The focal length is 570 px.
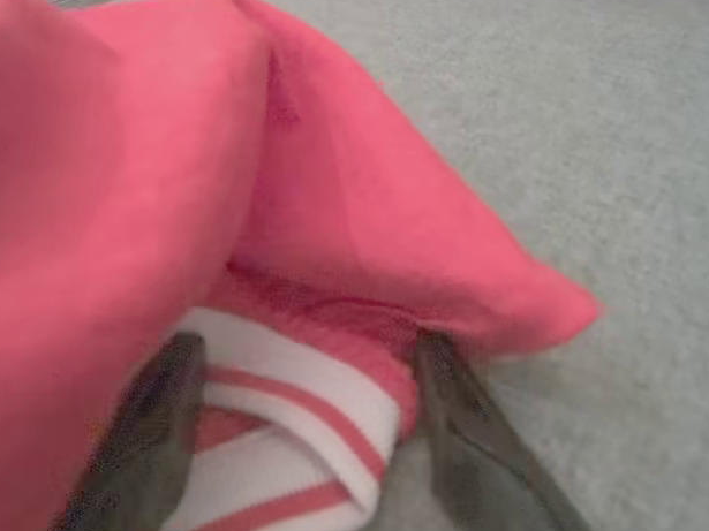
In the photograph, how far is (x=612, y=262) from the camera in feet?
0.368

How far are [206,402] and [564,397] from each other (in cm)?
5.7

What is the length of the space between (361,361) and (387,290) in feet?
0.041

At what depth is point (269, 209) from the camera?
0.299 ft

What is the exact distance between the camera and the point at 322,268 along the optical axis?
90 mm

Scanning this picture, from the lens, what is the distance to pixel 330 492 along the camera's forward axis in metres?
0.076

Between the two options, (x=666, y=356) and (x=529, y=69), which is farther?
(x=529, y=69)

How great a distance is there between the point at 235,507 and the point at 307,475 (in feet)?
0.036

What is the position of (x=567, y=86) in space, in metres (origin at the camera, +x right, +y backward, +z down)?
(0.058, -0.162, -0.049)

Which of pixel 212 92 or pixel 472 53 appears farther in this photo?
pixel 472 53

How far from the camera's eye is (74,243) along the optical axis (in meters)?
0.064

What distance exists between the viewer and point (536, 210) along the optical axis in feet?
0.402

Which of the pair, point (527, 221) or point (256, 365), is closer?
point (256, 365)

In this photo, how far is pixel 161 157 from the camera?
0.238ft

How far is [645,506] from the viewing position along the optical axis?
0.257 ft

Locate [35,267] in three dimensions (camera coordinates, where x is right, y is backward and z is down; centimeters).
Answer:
(-3.6, -6.1, 0.0)

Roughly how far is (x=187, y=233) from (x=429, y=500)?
0.049 m

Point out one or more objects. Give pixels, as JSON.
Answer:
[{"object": "red-and-white striped band", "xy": [283, 430]}]
